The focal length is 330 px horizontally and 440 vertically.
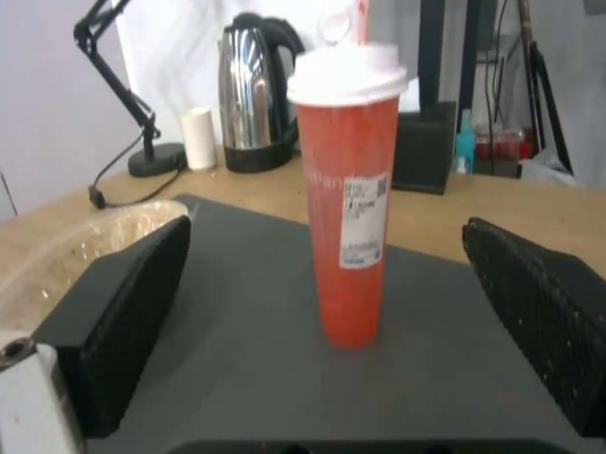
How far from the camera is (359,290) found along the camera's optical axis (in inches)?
10.69

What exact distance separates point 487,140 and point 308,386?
1.043m

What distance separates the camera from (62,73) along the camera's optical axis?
3.196ft

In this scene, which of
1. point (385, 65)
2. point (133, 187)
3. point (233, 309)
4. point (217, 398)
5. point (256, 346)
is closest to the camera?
point (385, 65)

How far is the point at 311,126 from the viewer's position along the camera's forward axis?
226 millimetres

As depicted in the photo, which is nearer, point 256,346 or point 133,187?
point 256,346

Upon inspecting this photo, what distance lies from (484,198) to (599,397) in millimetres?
496

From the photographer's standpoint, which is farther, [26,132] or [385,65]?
[26,132]

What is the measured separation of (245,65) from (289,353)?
480 mm

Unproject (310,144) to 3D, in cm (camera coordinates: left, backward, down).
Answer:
(-0.5, -23.6, -4.5)

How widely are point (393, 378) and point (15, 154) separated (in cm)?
117.6

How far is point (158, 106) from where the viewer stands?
41.30 inches

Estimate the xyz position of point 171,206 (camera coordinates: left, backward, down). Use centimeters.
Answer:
(16.1, -39.7, -1.9)

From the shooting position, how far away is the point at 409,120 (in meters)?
0.524

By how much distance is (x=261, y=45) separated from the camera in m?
0.637

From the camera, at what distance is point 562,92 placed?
95.74 inches

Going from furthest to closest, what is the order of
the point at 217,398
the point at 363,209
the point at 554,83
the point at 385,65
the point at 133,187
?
the point at 554,83 → the point at 133,187 → the point at 217,398 → the point at 363,209 → the point at 385,65

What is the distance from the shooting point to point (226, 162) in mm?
737

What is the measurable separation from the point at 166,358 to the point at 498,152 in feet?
3.655

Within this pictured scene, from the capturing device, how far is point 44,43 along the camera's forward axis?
3.058 ft

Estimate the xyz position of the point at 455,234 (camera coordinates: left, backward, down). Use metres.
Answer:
(-0.205, -0.438, 0.008)

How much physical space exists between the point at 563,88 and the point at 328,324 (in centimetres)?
298.6

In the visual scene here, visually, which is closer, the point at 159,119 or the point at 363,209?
the point at 363,209
